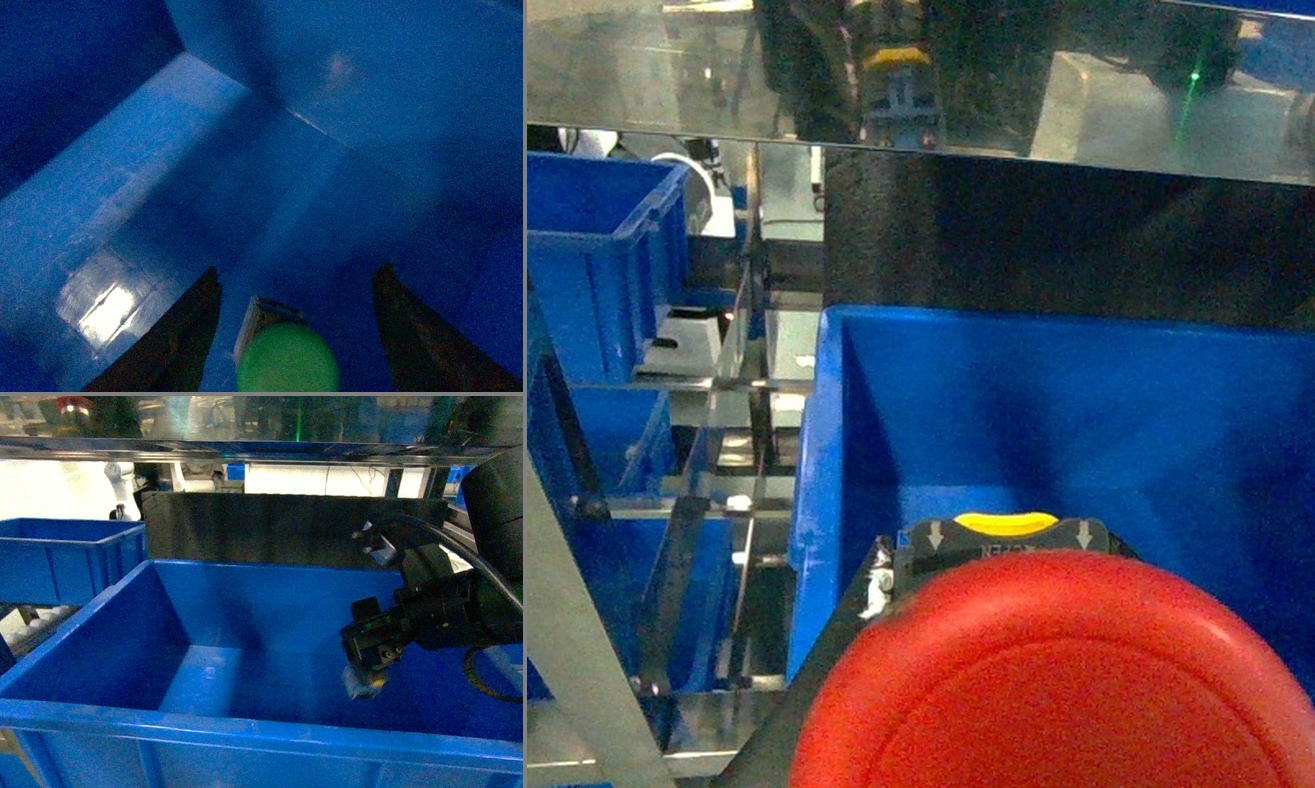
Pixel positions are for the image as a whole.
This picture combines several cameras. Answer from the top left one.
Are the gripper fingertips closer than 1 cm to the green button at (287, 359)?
no
